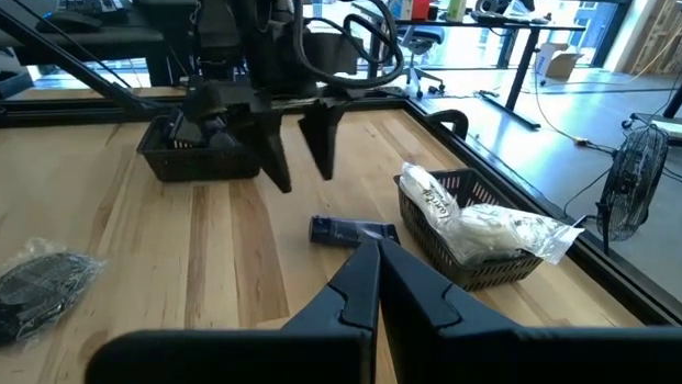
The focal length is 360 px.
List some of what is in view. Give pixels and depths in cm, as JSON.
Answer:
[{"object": "black slotted plastic basket", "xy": [454, 264], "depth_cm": 32.5}]

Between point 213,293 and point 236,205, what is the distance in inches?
5.28

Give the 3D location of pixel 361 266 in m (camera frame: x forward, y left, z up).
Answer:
(0.084, -0.005, -0.018)

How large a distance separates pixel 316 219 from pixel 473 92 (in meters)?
3.49

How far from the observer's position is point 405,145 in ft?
1.99

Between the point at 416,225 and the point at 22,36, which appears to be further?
the point at 22,36

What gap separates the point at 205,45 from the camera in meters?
0.61

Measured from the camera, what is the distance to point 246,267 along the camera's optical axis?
14.02 inches

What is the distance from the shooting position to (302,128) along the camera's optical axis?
1.241 ft

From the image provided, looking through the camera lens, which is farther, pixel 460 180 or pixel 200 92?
pixel 460 180

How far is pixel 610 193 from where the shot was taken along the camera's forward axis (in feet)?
4.89

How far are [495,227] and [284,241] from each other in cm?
21.4

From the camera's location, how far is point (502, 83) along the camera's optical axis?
3.55 m

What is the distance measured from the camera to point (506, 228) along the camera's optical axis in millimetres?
307

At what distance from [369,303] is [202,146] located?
1.609ft

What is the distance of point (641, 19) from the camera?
3.96m

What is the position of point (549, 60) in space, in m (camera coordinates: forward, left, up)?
(3.617, -2.162, 1.360)

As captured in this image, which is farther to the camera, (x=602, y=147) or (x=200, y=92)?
(x=602, y=147)
